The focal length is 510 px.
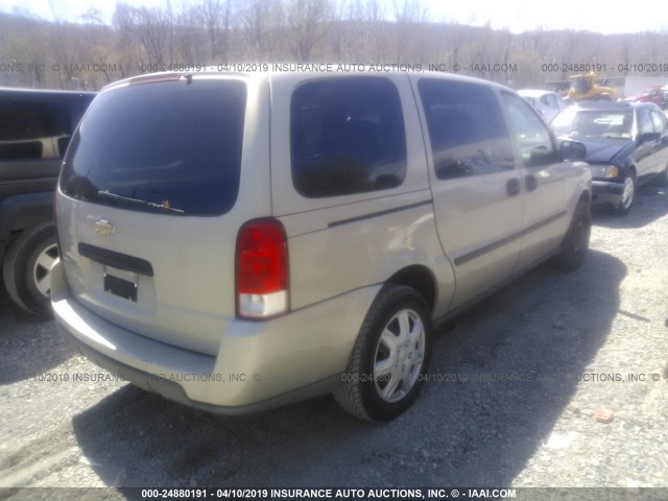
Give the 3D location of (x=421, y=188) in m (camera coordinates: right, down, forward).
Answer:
(0.49, -0.35, 2.85)

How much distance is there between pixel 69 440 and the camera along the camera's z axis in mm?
2791

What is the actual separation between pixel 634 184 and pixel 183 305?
757cm

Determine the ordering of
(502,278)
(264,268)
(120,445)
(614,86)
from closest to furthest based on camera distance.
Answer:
(264,268)
(120,445)
(502,278)
(614,86)

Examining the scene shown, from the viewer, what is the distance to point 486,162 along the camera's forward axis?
3480mm

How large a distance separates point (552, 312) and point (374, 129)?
8.44ft

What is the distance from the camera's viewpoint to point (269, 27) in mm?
21297

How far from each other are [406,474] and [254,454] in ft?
2.60

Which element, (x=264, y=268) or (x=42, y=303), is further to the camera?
(x=42, y=303)

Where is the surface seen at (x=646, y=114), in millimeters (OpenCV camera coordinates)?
(5263, -2293, 8547)

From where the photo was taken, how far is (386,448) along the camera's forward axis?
8.79 feet

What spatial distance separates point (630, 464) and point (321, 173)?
6.82ft

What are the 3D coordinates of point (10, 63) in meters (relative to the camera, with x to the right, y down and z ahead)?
(-9.13, -5.29, 14.34)

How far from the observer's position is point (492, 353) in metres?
3.64

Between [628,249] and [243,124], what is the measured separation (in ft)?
17.7

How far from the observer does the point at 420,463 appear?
101 inches

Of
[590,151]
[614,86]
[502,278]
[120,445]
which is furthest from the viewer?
[614,86]

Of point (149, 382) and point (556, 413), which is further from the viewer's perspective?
point (556, 413)

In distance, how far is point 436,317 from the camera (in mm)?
3248

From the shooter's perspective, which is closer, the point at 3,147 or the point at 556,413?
the point at 556,413

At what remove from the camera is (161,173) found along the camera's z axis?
2.32 m

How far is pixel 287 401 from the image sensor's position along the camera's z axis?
234 centimetres

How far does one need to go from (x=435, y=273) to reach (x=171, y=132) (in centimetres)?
166
